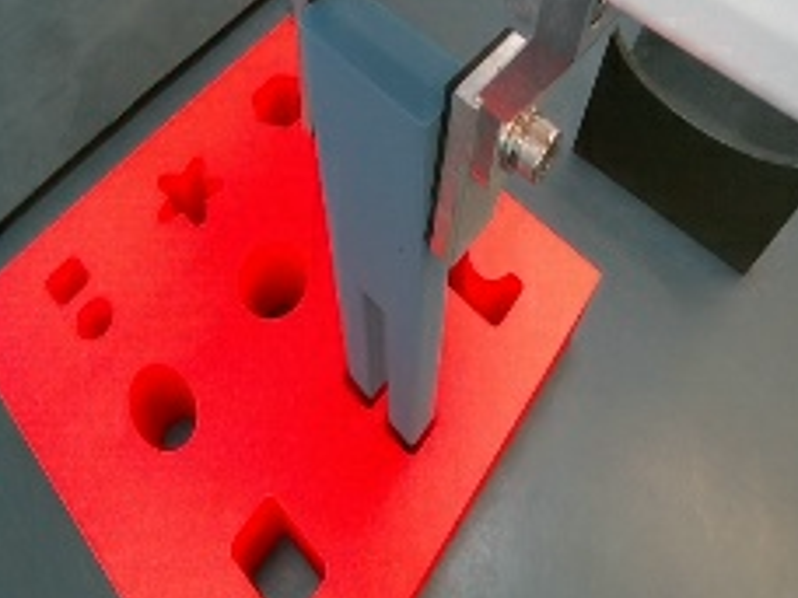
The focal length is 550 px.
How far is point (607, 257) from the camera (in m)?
0.336
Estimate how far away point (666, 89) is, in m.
0.389
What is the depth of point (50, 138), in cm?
35.7
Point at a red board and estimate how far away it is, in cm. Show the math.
Position in the image: (190, 285)
Endpoints: (59, 222), (450, 534)
Size in pixels = sqrt((450 - 59)^2 + (534 - 222)^2) = 500 px
Real size: about 23.0 cm
Depth = focal length * real size / size in pixels = 550 * 23.0 / 500 = 25.3 cm
